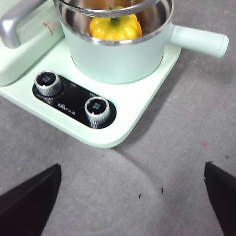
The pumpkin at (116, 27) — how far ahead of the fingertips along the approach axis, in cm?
About 24.8 centimeters along the axis.
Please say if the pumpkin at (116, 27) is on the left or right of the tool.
Pretty sure it's left.
